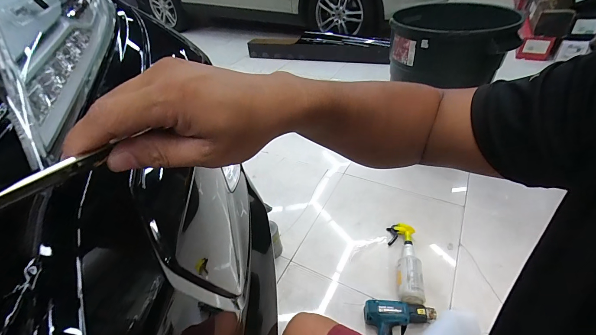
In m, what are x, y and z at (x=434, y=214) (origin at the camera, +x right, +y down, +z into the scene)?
(0.617, 0.212, 1.268)

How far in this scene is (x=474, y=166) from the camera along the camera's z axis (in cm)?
30.3

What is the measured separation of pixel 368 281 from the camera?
1057 millimetres

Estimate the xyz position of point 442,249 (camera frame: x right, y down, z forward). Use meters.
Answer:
(0.592, 0.339, 1.154)

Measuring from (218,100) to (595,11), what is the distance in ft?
9.543

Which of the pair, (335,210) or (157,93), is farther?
(335,210)

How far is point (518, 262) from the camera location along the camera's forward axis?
1.105m

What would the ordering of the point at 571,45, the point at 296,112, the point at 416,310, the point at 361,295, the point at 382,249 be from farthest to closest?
the point at 571,45
the point at 382,249
the point at 361,295
the point at 416,310
the point at 296,112

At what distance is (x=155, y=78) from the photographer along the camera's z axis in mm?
163

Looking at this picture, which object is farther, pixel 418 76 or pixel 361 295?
pixel 418 76

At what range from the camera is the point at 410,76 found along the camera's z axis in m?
1.243

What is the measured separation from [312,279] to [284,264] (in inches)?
5.18

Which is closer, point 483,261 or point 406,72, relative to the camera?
point 483,261

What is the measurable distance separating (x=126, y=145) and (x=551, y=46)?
2.860m

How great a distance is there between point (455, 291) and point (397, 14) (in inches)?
47.86

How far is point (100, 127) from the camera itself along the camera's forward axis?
150 mm

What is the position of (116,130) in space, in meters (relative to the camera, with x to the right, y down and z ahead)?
(-0.099, -0.020, 0.153)

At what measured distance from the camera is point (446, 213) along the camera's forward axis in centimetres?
126.3

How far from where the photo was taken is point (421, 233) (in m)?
1.211

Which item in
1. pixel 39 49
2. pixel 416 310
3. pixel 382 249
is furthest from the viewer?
pixel 382 249

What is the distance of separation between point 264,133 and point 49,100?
0.671 feet

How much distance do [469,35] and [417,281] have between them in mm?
880

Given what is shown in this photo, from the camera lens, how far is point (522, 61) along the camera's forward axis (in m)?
2.101
